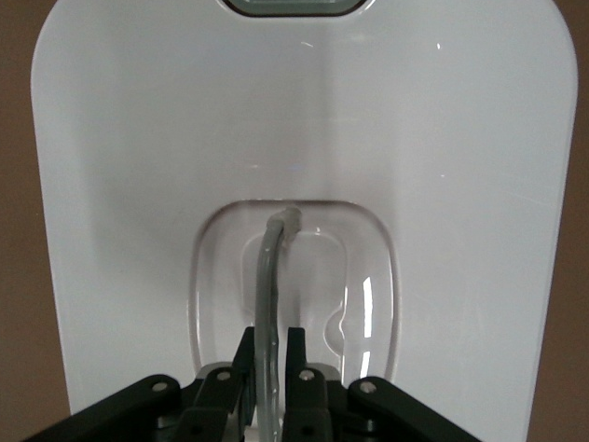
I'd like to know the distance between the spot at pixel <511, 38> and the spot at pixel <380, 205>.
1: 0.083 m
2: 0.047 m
1: 0.083 m
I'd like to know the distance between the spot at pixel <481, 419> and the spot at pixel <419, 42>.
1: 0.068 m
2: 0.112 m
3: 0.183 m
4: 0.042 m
3: 0.183 m
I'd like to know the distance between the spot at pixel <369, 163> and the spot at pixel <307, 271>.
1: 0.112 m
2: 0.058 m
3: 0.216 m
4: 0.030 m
2: 0.058 m
